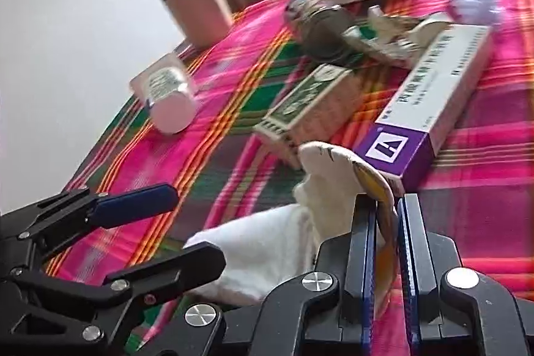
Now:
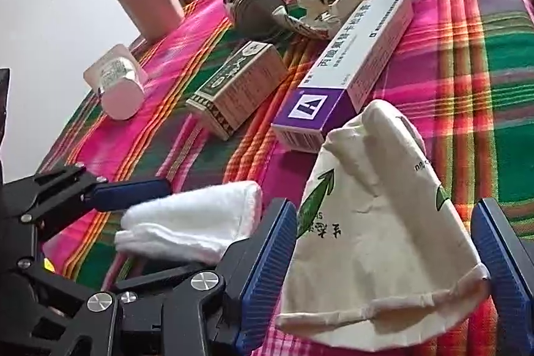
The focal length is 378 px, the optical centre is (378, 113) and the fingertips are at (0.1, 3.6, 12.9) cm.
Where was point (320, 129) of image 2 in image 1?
[400, 175]
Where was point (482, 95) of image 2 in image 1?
out of view
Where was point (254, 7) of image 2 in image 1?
[322, 26]
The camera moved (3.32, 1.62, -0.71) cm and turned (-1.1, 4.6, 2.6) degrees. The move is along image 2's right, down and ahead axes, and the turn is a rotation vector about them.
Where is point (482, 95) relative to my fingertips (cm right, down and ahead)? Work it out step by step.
Match in image 1: out of view, so can't triangulate
Estimated depth ~ 19.2 cm
Right of the camera = (x - centre x) * depth / focal length = (482 - 378) * 19.2 / 378 = 5.3 cm
Down from the camera = (y - centre y) * depth / focal length = (95 - 113) * 19.2 / 378 = -0.9 cm
From the fingertips = (right, down, depth) - fingertips = (5.3, -0.9, 19.2) - (0.1, 3.6, 12.9) = (5.2, -4.5, 6.3) cm
Between the fingers? no
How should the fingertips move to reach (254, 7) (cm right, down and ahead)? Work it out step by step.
Match in image 1: (322, 26)
Lens distortion: too large to triangulate
Estimated depth ~ 30.7 cm
Right of the camera ~ -10.8 cm
Down from the camera ~ -9.2 cm
From the fingertips = (right, down, depth) - fingertips = (-10.8, -9.2, 30.7) - (0.1, 3.6, 12.9) = (-10.9, -12.8, 17.8) cm
Between the fingers? no
